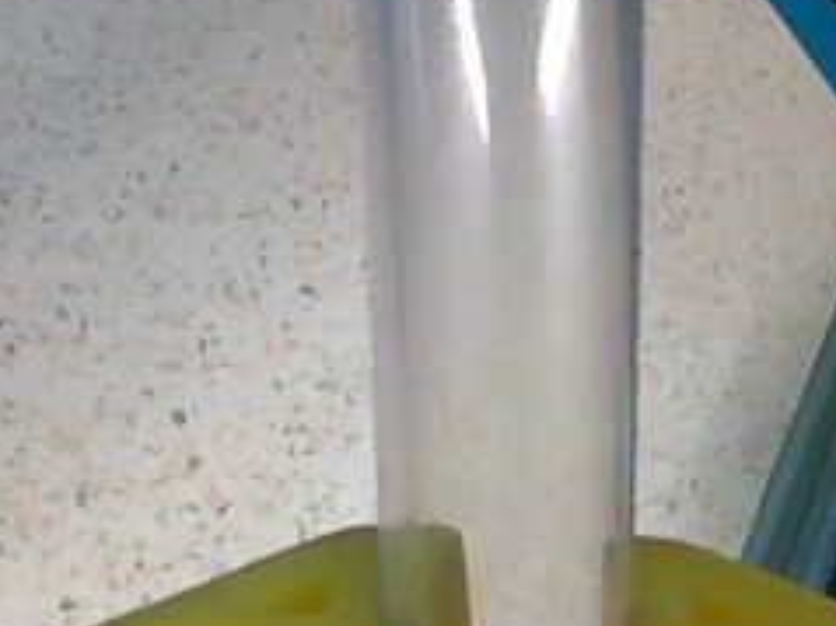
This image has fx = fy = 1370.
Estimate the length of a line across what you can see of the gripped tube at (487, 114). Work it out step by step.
Actual span: about 1.3 cm
Edges: (368, 119), (637, 108)
Span in pixels = sqrt((637 - 368)^2 + (119 - 108)^2) = 269 px
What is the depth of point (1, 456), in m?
0.26
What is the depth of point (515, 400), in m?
0.07
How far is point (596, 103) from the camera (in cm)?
6.4
